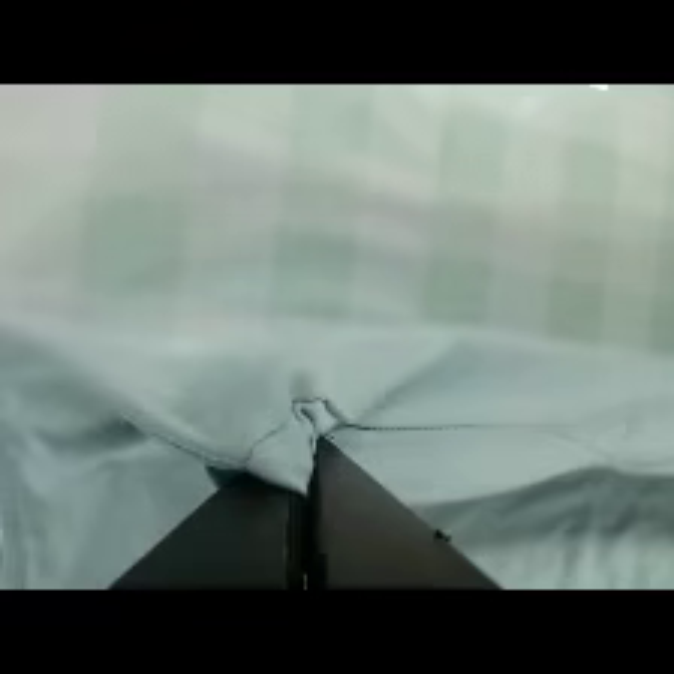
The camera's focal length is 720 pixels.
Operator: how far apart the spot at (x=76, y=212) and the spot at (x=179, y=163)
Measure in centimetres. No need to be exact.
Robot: approx 4 centimetres
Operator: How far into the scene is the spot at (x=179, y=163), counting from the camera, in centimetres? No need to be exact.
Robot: Approximately 28 centimetres.
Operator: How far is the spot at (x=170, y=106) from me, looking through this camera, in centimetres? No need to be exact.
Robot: Approximately 27 centimetres.
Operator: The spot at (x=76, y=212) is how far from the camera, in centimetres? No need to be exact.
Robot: Approximately 26 centimetres.
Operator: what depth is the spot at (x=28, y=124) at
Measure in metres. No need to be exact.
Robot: Somewhere near 0.25 metres.
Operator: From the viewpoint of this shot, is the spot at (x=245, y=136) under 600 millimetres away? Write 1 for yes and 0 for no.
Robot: 1
